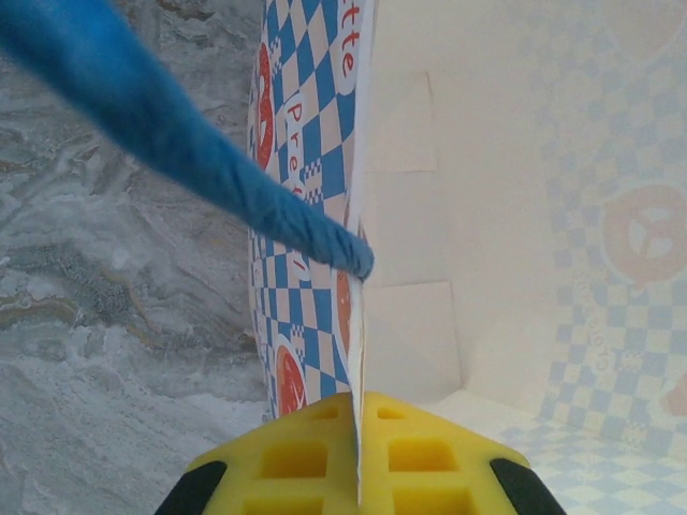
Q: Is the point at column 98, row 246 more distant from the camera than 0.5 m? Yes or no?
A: No.
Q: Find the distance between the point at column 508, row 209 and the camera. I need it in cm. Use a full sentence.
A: In this image, the depth of the point at column 508, row 209 is roughly 27.1 cm.
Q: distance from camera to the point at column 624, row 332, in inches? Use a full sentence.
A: The point at column 624, row 332 appears at a camera distance of 8.3 in.
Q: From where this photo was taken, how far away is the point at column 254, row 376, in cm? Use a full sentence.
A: From the lens, the point at column 254, row 376 is about 31.7 cm away.
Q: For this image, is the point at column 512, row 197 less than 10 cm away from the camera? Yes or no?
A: No.
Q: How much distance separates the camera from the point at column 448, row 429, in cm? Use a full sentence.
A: The camera sees the point at column 448, row 429 at a depth of 7.1 cm.
